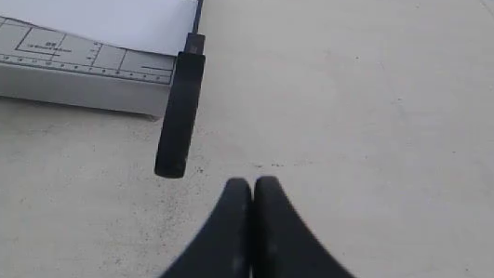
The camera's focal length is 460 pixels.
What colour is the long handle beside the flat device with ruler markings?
The handle is black.
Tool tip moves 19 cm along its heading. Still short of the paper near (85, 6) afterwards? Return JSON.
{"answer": true}
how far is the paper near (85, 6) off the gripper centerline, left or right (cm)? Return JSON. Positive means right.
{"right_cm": -14.9}
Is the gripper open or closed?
The gripper looks closed.
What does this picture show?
A flat device with ruler markings and a sheet of paper on it sits on a pale, scuffed surface, with a gripper at the bottom of the view.
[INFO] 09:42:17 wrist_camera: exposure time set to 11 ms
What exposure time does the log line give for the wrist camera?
The exposure time is 11 ms.
